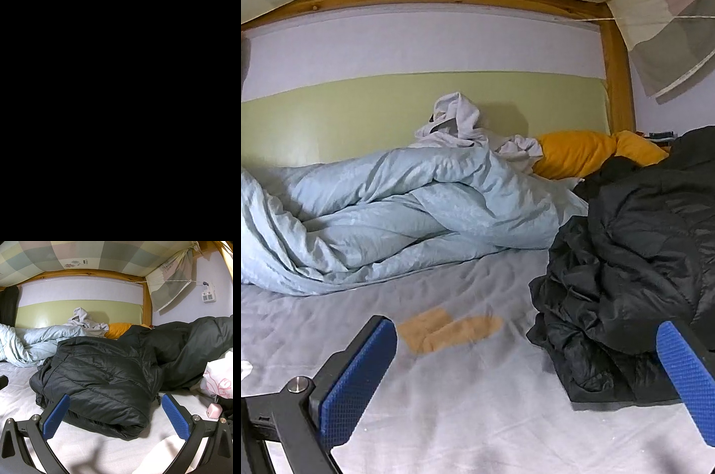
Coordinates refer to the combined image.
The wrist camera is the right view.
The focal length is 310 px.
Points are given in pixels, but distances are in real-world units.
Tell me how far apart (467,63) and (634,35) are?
63.1 centimetres

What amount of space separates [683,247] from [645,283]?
40 millimetres

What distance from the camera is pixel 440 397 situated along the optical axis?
250 mm

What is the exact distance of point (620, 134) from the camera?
0.942 m

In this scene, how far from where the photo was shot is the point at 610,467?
0.478 ft

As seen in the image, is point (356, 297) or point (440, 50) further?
point (440, 50)

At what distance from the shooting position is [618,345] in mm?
169

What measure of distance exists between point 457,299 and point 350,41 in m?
0.951

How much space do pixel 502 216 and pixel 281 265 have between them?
0.457m

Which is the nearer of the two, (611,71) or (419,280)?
(419,280)

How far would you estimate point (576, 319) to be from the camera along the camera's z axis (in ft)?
0.680

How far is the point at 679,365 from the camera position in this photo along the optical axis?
0.259ft

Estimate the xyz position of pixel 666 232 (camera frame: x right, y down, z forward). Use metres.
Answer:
(0.133, -0.003, 0.193)

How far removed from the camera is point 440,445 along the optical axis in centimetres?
19.2

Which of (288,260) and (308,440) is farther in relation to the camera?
(288,260)

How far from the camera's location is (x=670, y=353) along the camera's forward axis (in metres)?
0.087

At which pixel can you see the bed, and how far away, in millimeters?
[476, 422], 215 millimeters

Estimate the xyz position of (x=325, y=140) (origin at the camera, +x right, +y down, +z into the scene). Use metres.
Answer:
(-0.511, -0.308, 0.899)
